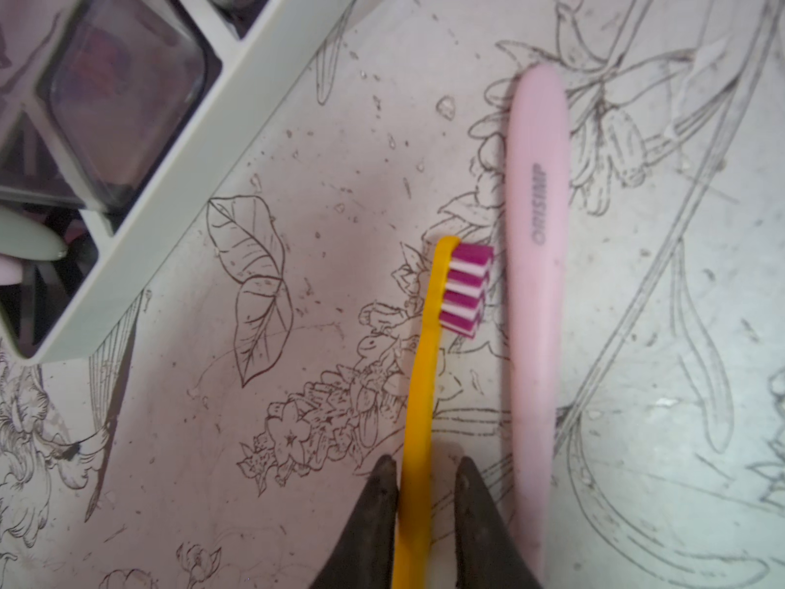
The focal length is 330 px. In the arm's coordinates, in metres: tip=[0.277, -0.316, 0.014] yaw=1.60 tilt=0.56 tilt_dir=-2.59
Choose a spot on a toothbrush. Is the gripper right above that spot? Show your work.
Toothbrush: pixel (538, 125)
Spot straight below the gripper: (427, 475)
Error right in the image ≈ 0.032 m
Error up in the image ≈ 0.088 m
Image right, in the arm's axes = (cos(yaw), sin(yaw)) = (cos(1.60), sin(1.60)) = (-0.029, 1.000)
Image up, in the arm's axes = (-sin(yaw), cos(yaw)) = (-1.000, -0.029)
Move = error right × image right + error up × image up = 0.032 × (-0.029, 1.000) + 0.088 × (-1.000, -0.029) = (-0.089, 0.029) m
Goal = tip + move = (0.277, -0.316) + (-0.089, 0.029) = (0.188, -0.287) m
Length of the move = √((-0.089)² + 0.029²) = 0.094 m
Lined up (within 0.02 m)? 0.094 ≥ 0.02, so no
